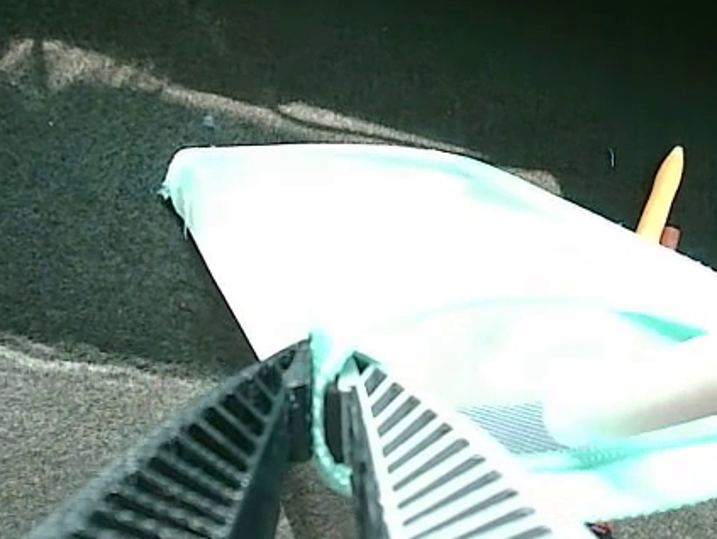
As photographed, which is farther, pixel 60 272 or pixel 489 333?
pixel 60 272

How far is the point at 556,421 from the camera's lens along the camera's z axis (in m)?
0.178

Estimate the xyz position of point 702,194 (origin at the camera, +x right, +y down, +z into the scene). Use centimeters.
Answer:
(13.8, -3.0, 30.4)

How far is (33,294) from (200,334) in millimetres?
58

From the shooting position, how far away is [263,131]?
283 millimetres

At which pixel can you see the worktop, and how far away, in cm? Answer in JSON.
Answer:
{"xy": [17, 409], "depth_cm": 26.2}

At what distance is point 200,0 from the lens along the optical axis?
0.285 m

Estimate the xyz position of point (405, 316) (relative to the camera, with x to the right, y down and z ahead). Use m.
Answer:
(0.011, 0.011, 0.181)

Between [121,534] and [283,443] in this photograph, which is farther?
[283,443]

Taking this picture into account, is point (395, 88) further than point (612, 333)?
Yes

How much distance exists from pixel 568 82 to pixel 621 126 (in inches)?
1.08

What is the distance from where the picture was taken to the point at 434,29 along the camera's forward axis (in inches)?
11.65

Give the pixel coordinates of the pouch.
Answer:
(422,256)

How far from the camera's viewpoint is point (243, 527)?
10.1cm

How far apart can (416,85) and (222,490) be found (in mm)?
218

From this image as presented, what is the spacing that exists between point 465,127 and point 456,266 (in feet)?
0.386

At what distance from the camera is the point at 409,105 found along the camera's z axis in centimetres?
29.1

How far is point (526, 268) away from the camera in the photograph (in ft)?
0.628

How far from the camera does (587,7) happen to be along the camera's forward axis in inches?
12.04
